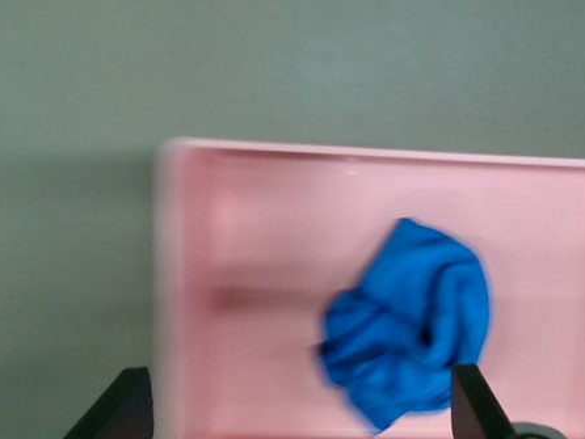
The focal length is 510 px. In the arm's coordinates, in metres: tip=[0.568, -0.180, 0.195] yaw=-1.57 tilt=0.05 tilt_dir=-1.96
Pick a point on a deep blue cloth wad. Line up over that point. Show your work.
Deep blue cloth wad: pixel (411, 317)
Going straight down, the gripper lands at: (304, 235)
Gap right in the image ≈ 0.072 m
Gap up in the image ≈ -0.053 m
Image right, in the arm's axes = (cos(yaw), sin(yaw)) = (cos(-1.57), sin(-1.57)) = (0.001, -1.000)
Image up, in the arm's axes = (-sin(yaw), cos(yaw)) = (1.000, 0.001)
Move = gap right · image right + gap up · image up = 0.072 · (0.001, -1.000) + (-0.053) · (1.000, 0.001) = (-0.053, -0.072) m
Target = tip + move = (0.568, -0.180) + (-0.053, -0.072) = (0.515, -0.252) m
Distance to move = √((-0.053)² + (-0.072)²) = 0.089 m
Lined up before moving (within 0.02 m)? 0.089 ≥ 0.02, so no
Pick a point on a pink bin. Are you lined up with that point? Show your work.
Pink bin: pixel (188, 305)
Going straight down, the gripper lands at: (304, 235)
Gap right in the image ≈ -0.070 m
Gap up in the image ≈ -0.029 m
Image right, in the arm's axes = (cos(yaw), sin(yaw)) = (cos(-1.57), sin(-1.57)) = (0.001, -1.000)
Image up, in the arm's axes = (-sin(yaw), cos(yaw)) = (1.000, 0.001)
Move = gap right · image right + gap up · image up = -0.070 · (0.001, -1.000) + (-0.029) · (1.000, 0.001) = (-0.029, 0.070) m
Target = tip + move = (0.568, -0.180) + (-0.029, 0.070) = (0.539, -0.110) m
Distance to move = √((-0.029)² + 0.070²) = 0.076 m
Lined up (within 0.02 m)? 0.076 ≥ 0.02, so no
